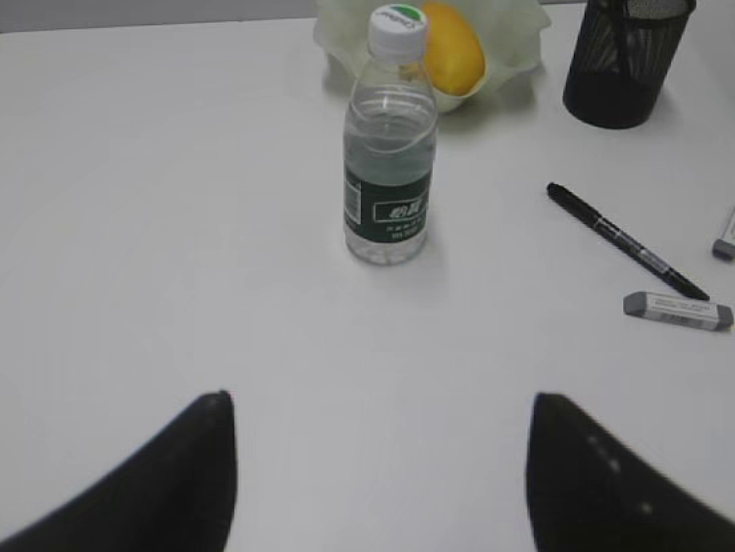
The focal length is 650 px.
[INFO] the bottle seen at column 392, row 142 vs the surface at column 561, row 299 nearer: the bottle seen at column 392, row 142
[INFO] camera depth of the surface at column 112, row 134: 55.0 centimeters
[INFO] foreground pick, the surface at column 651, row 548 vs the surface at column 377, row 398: the surface at column 651, row 548
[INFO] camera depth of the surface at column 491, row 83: 55.7 centimeters
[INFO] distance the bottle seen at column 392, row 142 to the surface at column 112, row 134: 28.7 centimeters
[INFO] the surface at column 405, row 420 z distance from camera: 38.7 centimeters
